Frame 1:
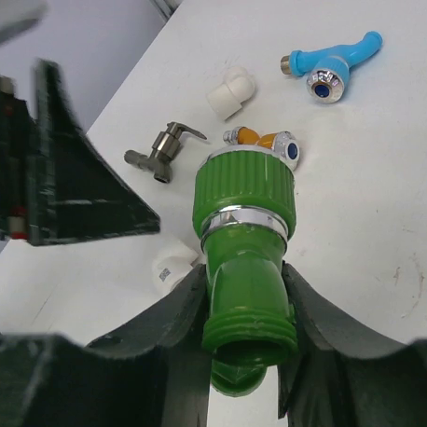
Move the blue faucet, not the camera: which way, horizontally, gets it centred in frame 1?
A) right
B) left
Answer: B
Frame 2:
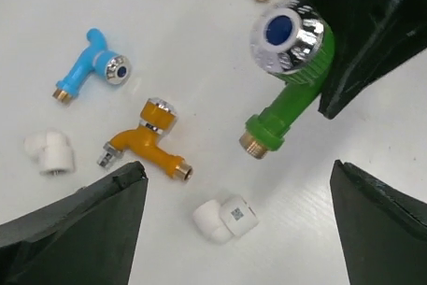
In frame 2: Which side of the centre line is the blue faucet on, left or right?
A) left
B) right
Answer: A
